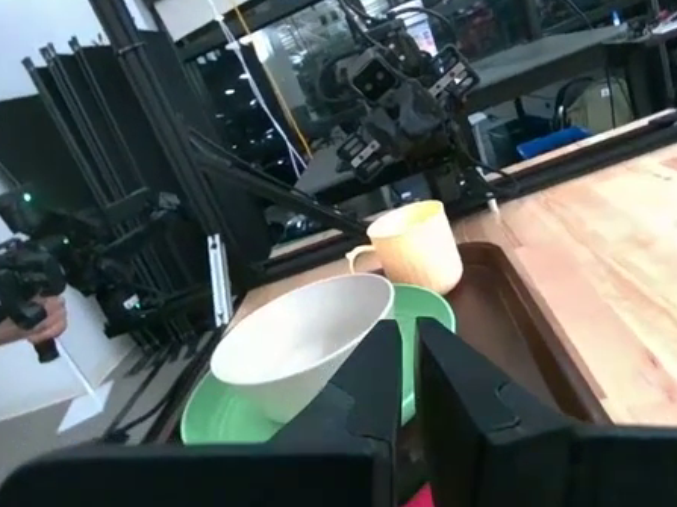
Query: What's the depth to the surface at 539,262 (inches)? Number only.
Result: 20.6
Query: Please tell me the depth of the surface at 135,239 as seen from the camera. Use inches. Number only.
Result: 32.6
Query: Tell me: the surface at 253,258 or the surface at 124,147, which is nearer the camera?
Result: surface at 253,258
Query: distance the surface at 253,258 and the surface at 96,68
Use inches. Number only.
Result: 90.5
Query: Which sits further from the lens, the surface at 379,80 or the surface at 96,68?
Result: surface at 96,68
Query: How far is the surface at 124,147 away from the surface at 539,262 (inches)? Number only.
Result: 104.5
